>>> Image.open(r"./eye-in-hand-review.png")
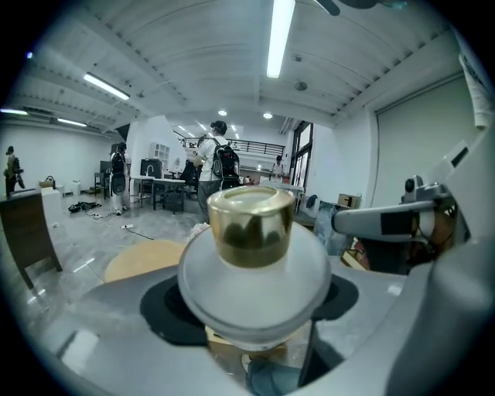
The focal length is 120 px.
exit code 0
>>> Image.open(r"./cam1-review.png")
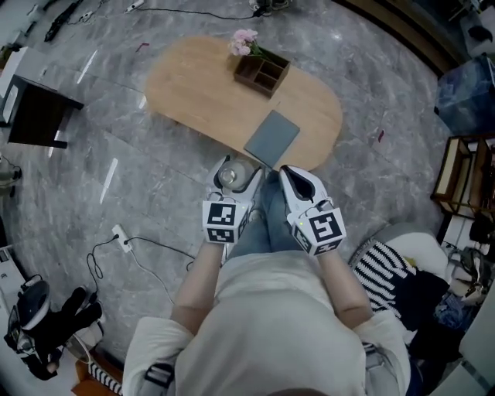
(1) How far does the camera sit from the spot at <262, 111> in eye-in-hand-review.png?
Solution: 2.24 meters
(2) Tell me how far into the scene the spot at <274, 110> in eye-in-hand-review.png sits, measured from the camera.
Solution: 2.14 meters
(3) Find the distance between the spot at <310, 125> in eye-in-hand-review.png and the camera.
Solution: 3.95 meters
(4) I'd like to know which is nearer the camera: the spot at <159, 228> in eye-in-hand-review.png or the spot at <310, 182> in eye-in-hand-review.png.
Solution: the spot at <159, 228> in eye-in-hand-review.png
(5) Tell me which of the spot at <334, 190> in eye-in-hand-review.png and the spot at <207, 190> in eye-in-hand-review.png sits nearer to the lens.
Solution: the spot at <207, 190> in eye-in-hand-review.png
